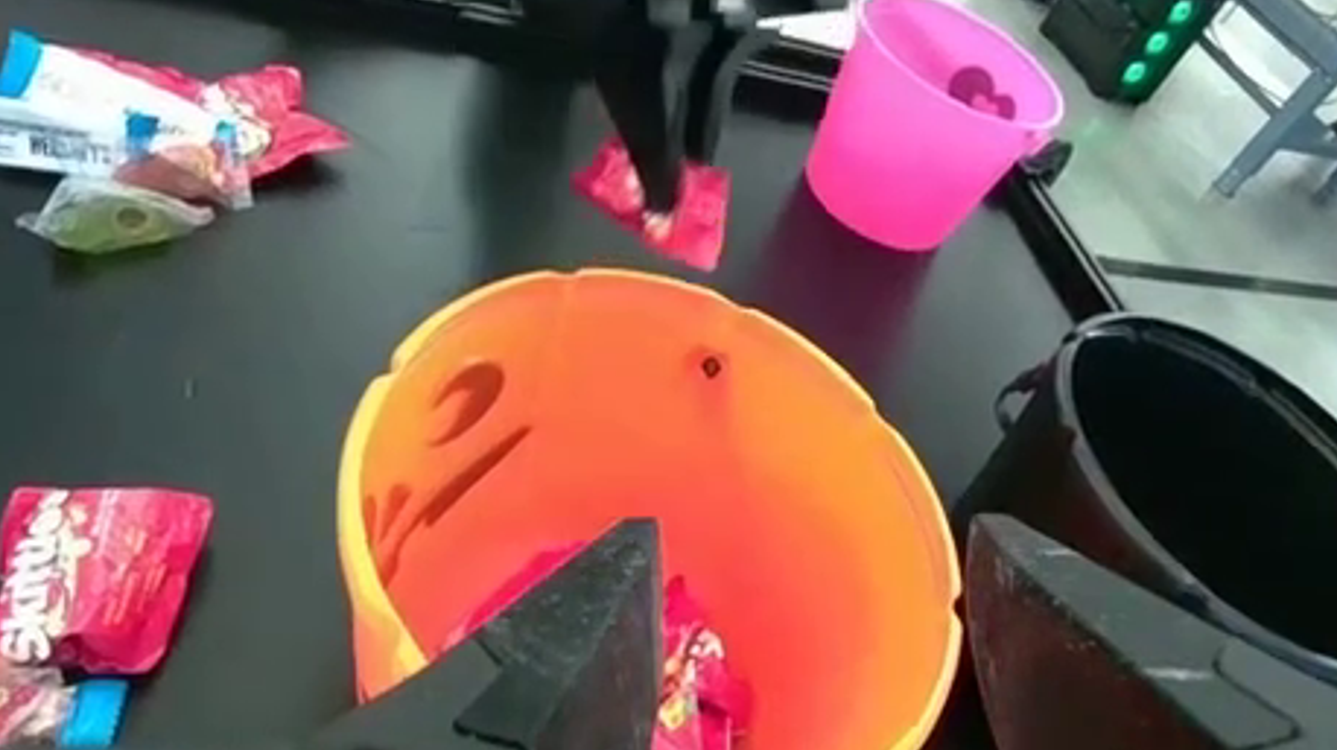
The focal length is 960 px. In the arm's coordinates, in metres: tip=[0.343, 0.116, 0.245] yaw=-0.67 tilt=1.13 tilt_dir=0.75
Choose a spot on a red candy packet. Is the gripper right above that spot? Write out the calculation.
Red candy packet: at (100, 544)
Going straight down, the gripper lands: below the picture
Gap right in the picture ≈ -0.155 m
Gap up in the picture ≈ 0.114 m
Picture right, in the arm's axes = (cos(yaw), sin(yaw)) = (cos(-0.67), sin(-0.67)) = (0.784, -0.621)
Picture up, in the arm's axes = (-sin(yaw), cos(yaw)) = (0.621, 0.784)
Move = gap right × picture right + gap up × picture up = -0.155 × (0.784, -0.621) + 0.114 × (0.621, 0.784) = (-0.051, 0.186) m
Target = tip + move = (0.343, 0.116) + (-0.051, 0.186) = (0.292, 0.302) m
Distance to move = √((-0.051)² + 0.186²) = 0.193 m
Lined up (within 0.02 m)? 0.193 ≥ 0.02, so no
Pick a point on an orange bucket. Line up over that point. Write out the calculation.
Orange bucket: at (594, 398)
Going straight down, the gripper lands: below the picture
Gap right in the picture ≈ -0.010 m
Gap up in the picture ≈ 0.178 m
Picture right, in the arm's axes = (cos(yaw), sin(yaw)) = (cos(-0.67), sin(-0.67)) = (0.784, -0.621)
Picture up, in the arm's axes = (-sin(yaw), cos(yaw)) = (0.621, 0.784)
Move = gap right × picture right + gap up × picture up = -0.010 × (0.784, -0.621) + 0.178 × (0.621, 0.784) = (0.103, 0.146) m
Target = tip + move = (0.343, 0.116) + (0.103, 0.146) = (0.446, 0.262) m
Distance to move = √(0.103² + 0.146²) = 0.179 m
Lined up to begin with (within 0.02 m)? 0.179 ≥ 0.02, so no
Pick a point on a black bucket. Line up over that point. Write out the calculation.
Black bucket: at (1172, 465)
Going straight down, the gripper lands: below the picture
Gap right in the picture ≈ 0.282 m
Gap up in the picture ≈ 0.244 m
Picture right, in the arm's axes = (cos(yaw), sin(yaw)) = (cos(-0.67), sin(-0.67)) = (0.784, -0.621)
Picture up, in the arm's axes = (-sin(yaw), cos(yaw)) = (0.621, 0.784)
Move = gap right × picture right + gap up × picture up = 0.282 × (0.784, -0.621) + 0.244 × (0.621, 0.784) = (0.373, 0.016) m
Target = tip + move = (0.343, 0.116) + (0.373, 0.016) = (0.716, 0.132) m
Distance to move = √(0.373² + 0.016²) = 0.373 m
Lined up to begin with (within 0.02 m)? 0.373 ≥ 0.02, so no
